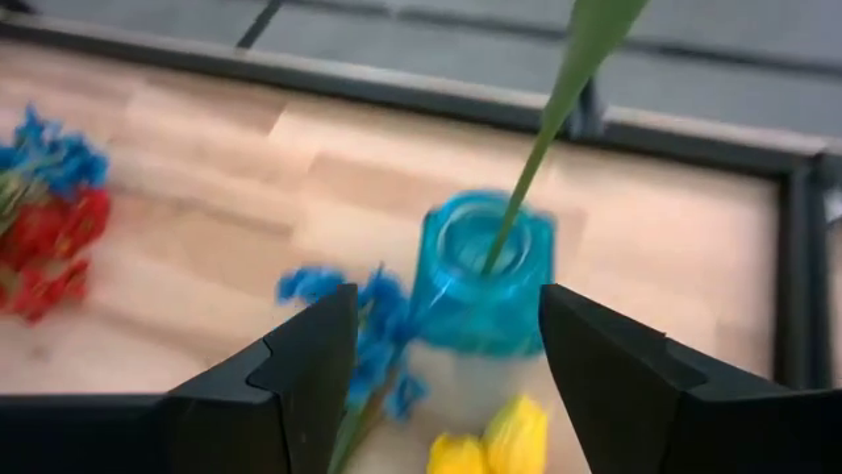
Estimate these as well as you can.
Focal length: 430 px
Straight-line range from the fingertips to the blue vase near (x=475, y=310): 7 cm.
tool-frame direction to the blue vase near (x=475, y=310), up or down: Down.
